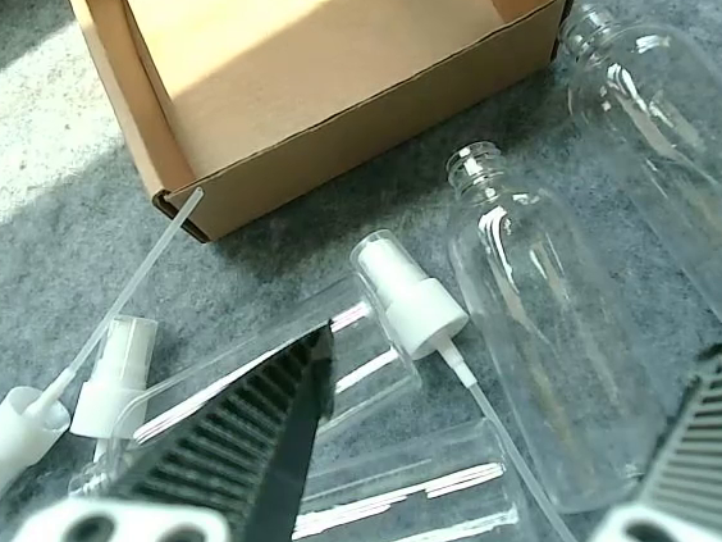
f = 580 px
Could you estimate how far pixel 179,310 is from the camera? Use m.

Roughly 0.215 meters

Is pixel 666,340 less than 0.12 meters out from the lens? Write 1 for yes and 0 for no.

0

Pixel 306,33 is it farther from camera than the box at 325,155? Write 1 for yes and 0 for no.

1

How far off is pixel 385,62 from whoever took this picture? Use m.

Roughly 0.231 meters

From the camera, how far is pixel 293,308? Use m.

Roughly 0.208 meters

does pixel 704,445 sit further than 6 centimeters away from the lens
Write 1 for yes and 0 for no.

1

